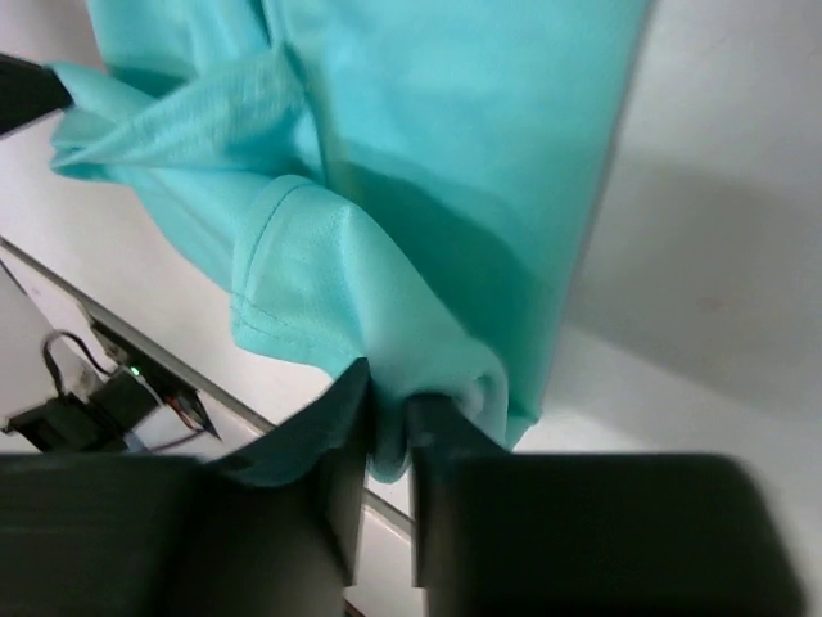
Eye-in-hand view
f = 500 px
If I wanted my jaws lined up with the teal shirt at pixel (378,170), how far would I slide sideways?
left 0.006 metres
How far away along the pointing direction is the teal shirt from the gripper fingertips?
0.070 metres
